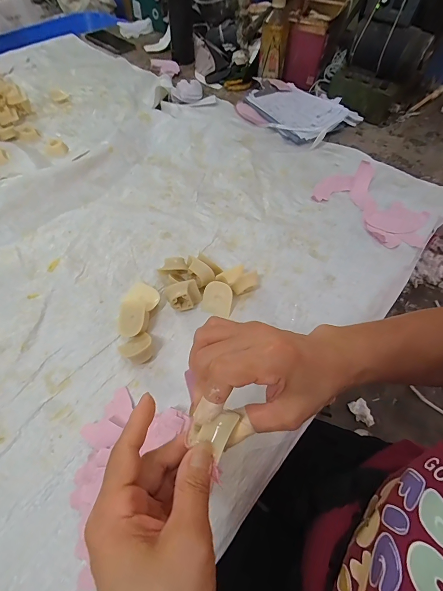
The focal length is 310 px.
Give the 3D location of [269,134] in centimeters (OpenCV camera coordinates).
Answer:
(10.5, -35.4, 68.7)

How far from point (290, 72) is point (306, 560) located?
97.5 cm

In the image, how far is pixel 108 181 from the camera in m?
0.59

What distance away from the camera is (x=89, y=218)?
0.54 metres

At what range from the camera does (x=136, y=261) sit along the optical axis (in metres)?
0.49

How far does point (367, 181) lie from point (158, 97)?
50.8 cm

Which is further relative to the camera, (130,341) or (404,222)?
(404,222)

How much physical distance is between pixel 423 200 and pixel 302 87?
1.517ft

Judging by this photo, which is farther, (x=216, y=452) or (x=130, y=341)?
(x=130, y=341)

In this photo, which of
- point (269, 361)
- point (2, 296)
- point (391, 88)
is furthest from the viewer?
point (391, 88)

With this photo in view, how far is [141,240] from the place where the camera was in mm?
514

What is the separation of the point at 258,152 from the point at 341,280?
0.34 m

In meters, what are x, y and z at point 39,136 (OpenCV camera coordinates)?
(-0.390, -0.339, 0.658)

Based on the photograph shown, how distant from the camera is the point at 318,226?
554 millimetres

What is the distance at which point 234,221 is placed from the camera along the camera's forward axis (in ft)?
1.79

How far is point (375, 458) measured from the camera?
0.38 metres

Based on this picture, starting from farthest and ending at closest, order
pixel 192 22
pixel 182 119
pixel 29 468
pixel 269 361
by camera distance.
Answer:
1. pixel 192 22
2. pixel 182 119
3. pixel 29 468
4. pixel 269 361

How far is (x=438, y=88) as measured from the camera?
81.2 cm

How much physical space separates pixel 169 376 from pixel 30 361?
0.18m

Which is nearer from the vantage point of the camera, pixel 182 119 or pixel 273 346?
pixel 273 346

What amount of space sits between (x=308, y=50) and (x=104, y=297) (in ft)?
2.56

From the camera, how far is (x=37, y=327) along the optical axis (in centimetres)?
41.2

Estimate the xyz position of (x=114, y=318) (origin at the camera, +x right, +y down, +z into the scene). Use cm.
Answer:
(-15.1, 3.3, 42.9)
